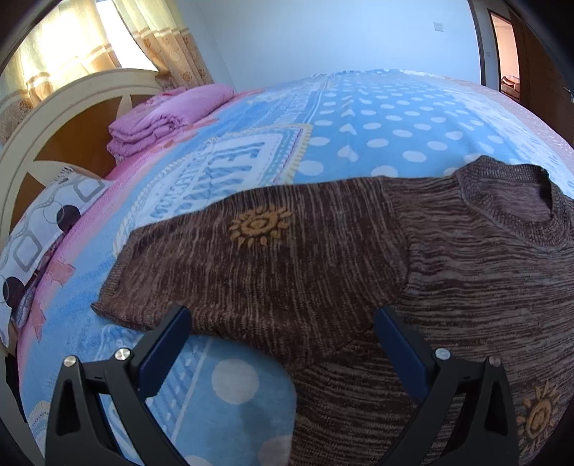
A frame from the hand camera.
which nearer pixel (205, 422) vs pixel (334, 232): pixel (205, 422)
which nearer pixel (226, 251) vs pixel (271, 103): pixel (226, 251)
which nearer pixel (200, 358) vs pixel (146, 309): pixel (200, 358)
camera-to-pixel (405, 245) distance: 138 millimetres
est. distance pixel (405, 245) to pixel (200, 358): 162 millimetres
